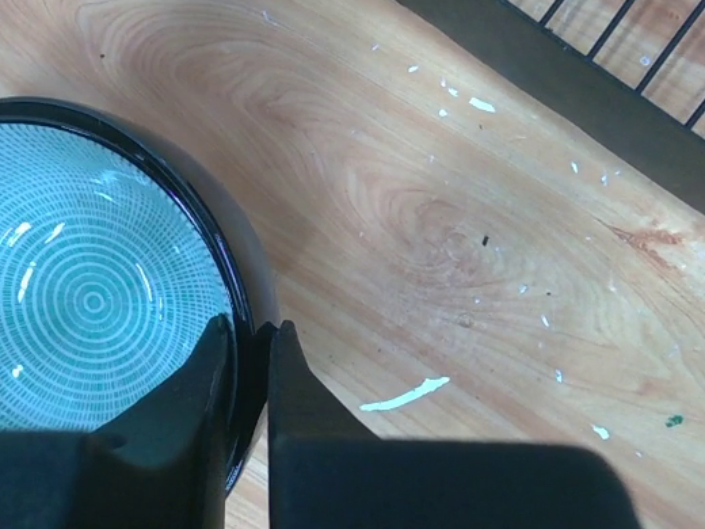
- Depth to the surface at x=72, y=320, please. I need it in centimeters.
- approx. 17 cm
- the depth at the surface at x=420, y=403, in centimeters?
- approx. 22 cm
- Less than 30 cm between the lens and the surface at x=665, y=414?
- yes
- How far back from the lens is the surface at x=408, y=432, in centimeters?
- approx. 22 cm
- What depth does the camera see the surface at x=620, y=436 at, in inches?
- approx. 9 in
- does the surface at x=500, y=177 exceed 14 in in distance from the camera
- no
